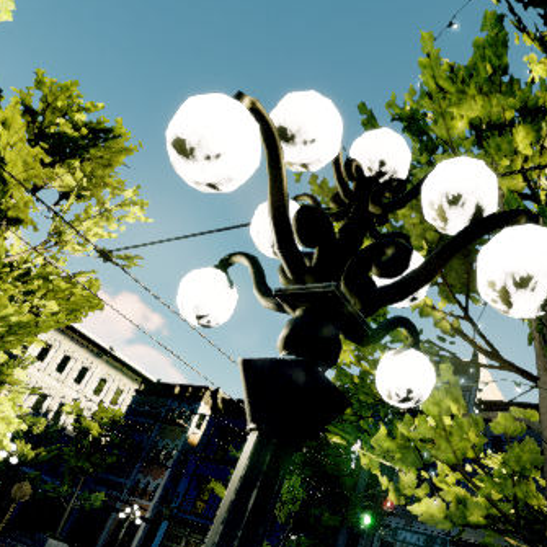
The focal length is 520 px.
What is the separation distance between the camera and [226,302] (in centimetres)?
211

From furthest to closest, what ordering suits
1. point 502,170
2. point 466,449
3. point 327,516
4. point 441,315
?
point 327,516 > point 441,315 > point 502,170 > point 466,449

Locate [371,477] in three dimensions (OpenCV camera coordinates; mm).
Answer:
(4640, 9659, 23529)

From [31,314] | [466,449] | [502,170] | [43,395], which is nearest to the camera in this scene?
[466,449]

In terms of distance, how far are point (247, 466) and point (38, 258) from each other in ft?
46.9

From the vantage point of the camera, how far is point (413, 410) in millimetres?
5102

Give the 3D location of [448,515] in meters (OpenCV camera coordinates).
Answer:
(1.34, 1.85, 3.75)

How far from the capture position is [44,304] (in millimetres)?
12160

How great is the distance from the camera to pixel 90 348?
39181 millimetres

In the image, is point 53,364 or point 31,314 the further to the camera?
point 53,364

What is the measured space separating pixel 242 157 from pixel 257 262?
0.81m

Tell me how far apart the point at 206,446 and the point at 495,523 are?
2857 cm

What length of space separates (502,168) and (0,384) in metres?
27.9

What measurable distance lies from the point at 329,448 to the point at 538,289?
20.6 m

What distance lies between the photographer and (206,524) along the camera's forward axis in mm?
26301

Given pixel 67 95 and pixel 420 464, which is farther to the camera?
pixel 67 95

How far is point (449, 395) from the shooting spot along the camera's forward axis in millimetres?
4112

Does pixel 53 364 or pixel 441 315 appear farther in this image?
pixel 53 364

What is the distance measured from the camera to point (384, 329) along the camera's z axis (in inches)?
78.0

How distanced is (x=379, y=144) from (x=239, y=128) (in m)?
0.82

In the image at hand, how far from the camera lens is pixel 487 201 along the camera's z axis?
159cm

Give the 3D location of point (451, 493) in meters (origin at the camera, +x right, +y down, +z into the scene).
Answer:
(1.50, 1.86, 4.15)

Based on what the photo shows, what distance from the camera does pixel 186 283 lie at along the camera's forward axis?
212 centimetres
